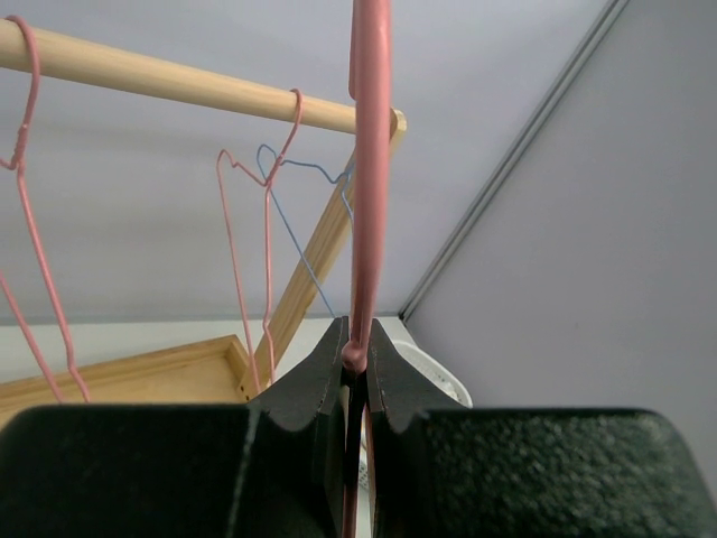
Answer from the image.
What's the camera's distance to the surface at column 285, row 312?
Looks like 689mm.

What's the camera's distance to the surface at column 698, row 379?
Looks like 741mm.

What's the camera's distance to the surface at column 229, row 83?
Looks like 360mm.

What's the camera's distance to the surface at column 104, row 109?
Looks like 600mm.

